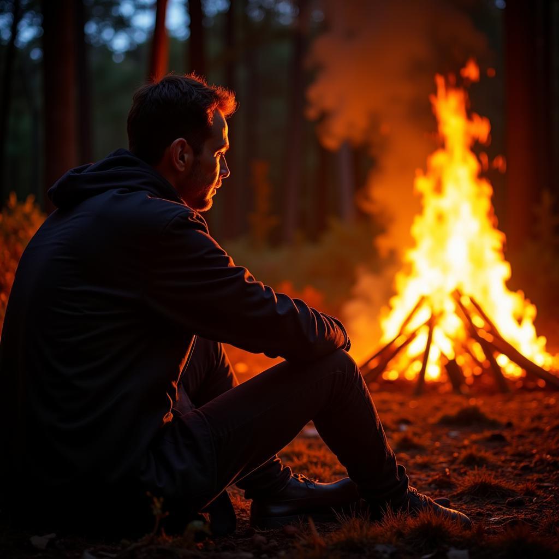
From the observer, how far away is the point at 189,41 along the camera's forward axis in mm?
11227

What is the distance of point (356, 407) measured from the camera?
2625 mm

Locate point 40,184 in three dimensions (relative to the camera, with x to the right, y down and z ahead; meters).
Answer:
(-9.81, -3.88, 28.17)

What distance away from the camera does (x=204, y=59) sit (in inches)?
447

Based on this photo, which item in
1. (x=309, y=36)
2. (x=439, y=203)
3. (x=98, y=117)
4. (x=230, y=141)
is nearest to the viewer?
(x=439, y=203)

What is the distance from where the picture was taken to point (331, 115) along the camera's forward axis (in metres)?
16.7

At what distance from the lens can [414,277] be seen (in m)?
7.16

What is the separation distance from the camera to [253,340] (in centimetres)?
240

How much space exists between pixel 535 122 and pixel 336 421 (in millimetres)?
8837

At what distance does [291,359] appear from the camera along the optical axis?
251cm

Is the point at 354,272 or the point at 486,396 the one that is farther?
the point at 354,272

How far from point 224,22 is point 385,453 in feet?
80.7

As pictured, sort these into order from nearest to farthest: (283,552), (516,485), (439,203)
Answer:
1. (283,552)
2. (516,485)
3. (439,203)

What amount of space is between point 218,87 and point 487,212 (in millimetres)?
5034

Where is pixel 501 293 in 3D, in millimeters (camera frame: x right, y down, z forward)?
(2219, 145, 6871)

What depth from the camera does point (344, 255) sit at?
14320mm

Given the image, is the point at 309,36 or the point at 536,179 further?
the point at 309,36

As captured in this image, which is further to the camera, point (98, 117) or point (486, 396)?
point (98, 117)

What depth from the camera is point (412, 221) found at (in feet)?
35.2

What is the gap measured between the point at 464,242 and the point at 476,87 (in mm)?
12856

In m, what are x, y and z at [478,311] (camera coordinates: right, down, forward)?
(1.75, 0.28, 6.05)

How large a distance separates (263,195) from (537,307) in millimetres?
10762

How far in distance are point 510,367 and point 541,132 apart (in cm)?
1007
